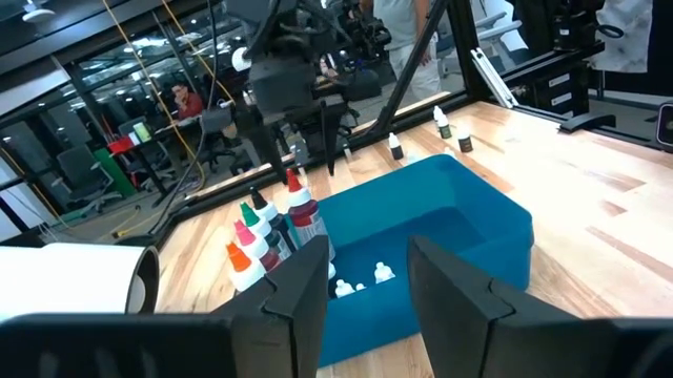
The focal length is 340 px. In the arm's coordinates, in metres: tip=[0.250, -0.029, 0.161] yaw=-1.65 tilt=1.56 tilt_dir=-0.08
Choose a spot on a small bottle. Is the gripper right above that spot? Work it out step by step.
Small bottle: pixel (256, 248)
Spot straight below the gripper: below the picture
Error right in the picture: about -0.113 m
Error up in the picture: about 0.172 m
Picture right, in the arm's axes = (cos(yaw), sin(yaw)) = (cos(-1.65), sin(-1.65)) = (-0.079, -0.997)
Picture up, in the arm's axes = (-sin(yaw), cos(yaw)) = (0.997, -0.079)
Move = error right * picture right + error up * picture up = -0.113 * (-0.079, -0.997) + 0.172 * (0.997, -0.079) = (0.180, 0.099) m
Goal = tip + move = (0.250, -0.029) + (0.180, 0.099) = (0.430, 0.070) m
Distance to move = sqrt(0.180^2 + 0.099^2) = 0.205 m
Lined up (within 0.02 m)? 0.205 >= 0.02, so no
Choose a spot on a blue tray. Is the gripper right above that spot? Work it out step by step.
Blue tray: pixel (431, 200)
Spot straight below the gripper: below the picture
Error right in the picture: about 0.062 m
Error up in the picture: about 0.301 m
Picture right, in the arm's axes = (cos(yaw), sin(yaw)) = (cos(-1.65), sin(-1.65)) = (-0.079, -0.997)
Picture up, in the arm's axes = (-sin(yaw), cos(yaw)) = (0.997, -0.079)
Move = error right * picture right + error up * picture up = 0.062 * (-0.079, -0.997) + 0.301 * (0.997, -0.079) = (0.295, -0.086) m
Goal = tip + move = (0.250, -0.029) + (0.295, -0.086) = (0.545, -0.115) m
Distance to move = sqrt(0.295^2 + (-0.086)^2) = 0.307 m
Lined up (within 0.02 m)? 0.307 >= 0.02, so no
